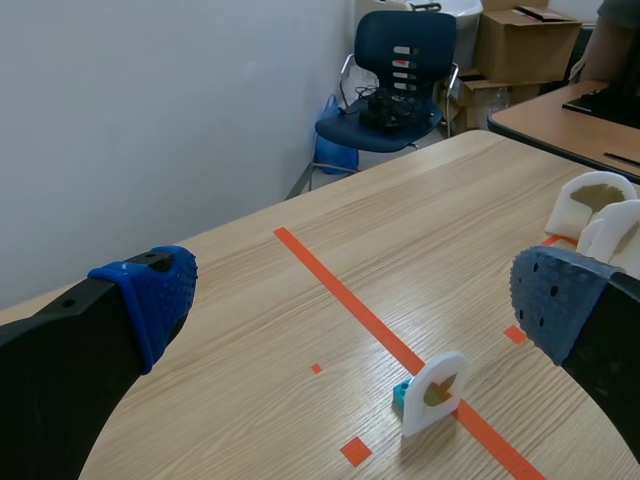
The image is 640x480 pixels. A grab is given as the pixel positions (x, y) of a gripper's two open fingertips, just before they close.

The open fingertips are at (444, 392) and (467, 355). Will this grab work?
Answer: No

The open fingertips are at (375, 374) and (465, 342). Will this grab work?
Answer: No

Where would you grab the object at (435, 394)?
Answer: [[389, 403], [479, 365]]

